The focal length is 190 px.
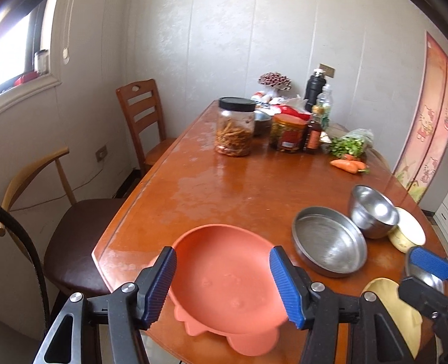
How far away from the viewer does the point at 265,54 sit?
1.00 metres

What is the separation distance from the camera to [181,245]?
8.55 inches

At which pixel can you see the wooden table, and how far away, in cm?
[242, 183], 38.9 cm

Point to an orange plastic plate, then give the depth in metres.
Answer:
(224, 272), 0.212 metres

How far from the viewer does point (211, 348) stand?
13.8 cm

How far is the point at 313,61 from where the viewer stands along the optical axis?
3.197 ft

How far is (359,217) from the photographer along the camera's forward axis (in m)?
0.26

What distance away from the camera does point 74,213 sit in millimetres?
649

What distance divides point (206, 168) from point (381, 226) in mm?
372

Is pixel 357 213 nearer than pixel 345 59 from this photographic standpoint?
Yes

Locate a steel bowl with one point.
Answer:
(374,212)

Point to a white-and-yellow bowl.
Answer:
(409, 229)

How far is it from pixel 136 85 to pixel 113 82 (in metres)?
0.23

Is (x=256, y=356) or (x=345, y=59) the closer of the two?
(x=256, y=356)

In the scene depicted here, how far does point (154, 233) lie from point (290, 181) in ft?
0.99

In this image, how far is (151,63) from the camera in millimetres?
1068

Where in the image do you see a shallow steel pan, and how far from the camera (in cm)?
(329, 241), 26.9 cm

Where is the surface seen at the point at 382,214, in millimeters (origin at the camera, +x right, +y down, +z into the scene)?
(320, 56, 279)

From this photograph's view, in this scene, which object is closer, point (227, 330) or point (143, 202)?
point (227, 330)

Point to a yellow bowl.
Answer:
[393,312]

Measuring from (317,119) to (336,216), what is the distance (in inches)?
13.17

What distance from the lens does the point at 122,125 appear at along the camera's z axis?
124.7 cm

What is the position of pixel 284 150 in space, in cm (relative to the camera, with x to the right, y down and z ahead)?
(17.8, -9.2, 53.3)
